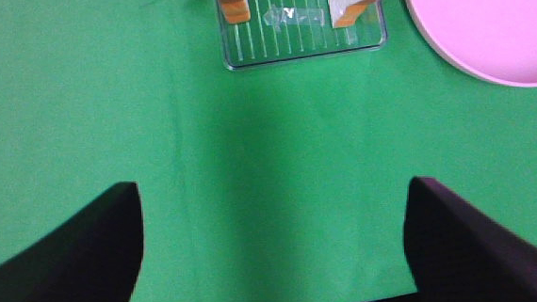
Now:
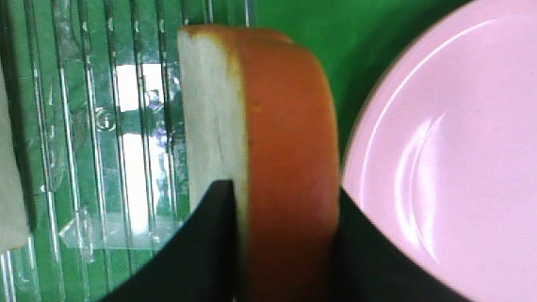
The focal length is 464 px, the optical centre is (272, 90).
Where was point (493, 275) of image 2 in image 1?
[492, 33]
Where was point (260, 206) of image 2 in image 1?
moved
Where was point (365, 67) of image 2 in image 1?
out of view
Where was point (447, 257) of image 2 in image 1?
[465, 23]
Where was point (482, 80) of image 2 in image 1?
out of view
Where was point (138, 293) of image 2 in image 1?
on the gripper
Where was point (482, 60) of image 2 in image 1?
out of view
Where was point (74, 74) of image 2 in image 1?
out of view
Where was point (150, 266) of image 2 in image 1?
on the gripper
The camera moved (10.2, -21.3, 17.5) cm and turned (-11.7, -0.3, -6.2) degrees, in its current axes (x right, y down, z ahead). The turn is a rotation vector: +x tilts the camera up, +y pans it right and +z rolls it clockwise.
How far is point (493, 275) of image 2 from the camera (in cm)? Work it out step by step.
Match in image 1: (492, 33)
Lens distortion: small
Corrected for the turn = (492, 33) rotated by (11.7, 0.3, 6.2) degrees = (515, -41)
Shift in y = -41 − 275 = -316 px
Pixels from centre = -41 − 90 = -131 px
Depth = (focal length × move down − pixels from centre × move ahead) ÷ shift = (464 × (-21.3) − (-131) × 17.5) ÷ (-316) = (-9883.2 − (-2292.5)) ÷ (-316) = -7590.7 ÷ (-316) = 24.0 cm
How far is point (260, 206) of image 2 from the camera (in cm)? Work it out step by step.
Match in image 1: it moved, so can't triangulate
Depth ≈ 8.4 cm
